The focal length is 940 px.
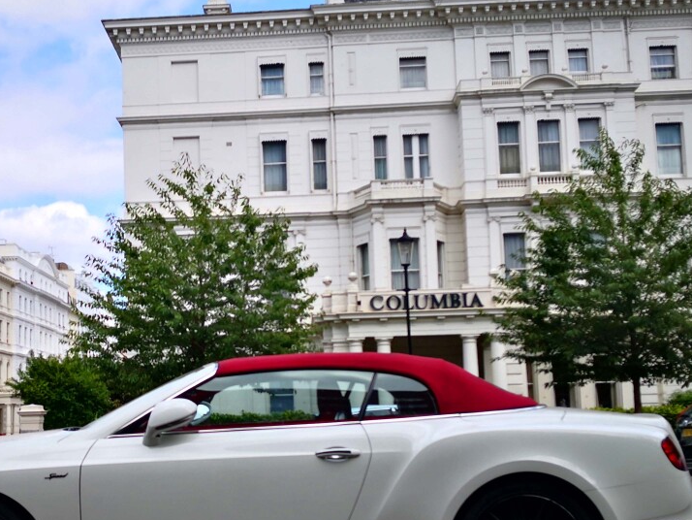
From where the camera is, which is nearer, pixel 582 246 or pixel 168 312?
pixel 168 312

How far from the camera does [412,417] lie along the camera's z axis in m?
5.47

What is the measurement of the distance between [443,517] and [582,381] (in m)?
22.5

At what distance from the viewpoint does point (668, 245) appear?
84.3 ft

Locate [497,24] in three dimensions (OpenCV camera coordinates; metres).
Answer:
(5.99, -9.39, 39.33)

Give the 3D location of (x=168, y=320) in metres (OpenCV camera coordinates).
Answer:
(-3.86, 1.31, 20.20)

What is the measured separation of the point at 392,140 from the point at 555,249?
1467cm

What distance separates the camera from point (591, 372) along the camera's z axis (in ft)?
85.4

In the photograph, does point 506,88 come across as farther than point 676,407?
Yes

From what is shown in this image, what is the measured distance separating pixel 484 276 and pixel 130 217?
13.9m

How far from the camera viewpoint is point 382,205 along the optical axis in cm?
3711

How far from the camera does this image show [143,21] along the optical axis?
3863cm

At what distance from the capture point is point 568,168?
37972mm

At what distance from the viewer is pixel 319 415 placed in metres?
5.42

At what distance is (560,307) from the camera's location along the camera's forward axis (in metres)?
25.0

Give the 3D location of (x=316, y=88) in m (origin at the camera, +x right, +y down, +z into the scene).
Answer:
(-1.27, -7.07, 39.61)

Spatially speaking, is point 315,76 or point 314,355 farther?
point 315,76

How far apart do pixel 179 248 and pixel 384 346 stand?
15.3 m

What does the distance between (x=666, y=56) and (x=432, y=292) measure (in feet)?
47.8

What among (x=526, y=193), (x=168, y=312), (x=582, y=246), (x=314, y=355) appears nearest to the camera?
(x=314, y=355)

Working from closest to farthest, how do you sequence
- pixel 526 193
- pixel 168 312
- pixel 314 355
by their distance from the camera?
pixel 314 355 < pixel 168 312 < pixel 526 193

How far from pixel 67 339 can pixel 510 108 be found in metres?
20.6

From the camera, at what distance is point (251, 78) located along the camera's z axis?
129 ft
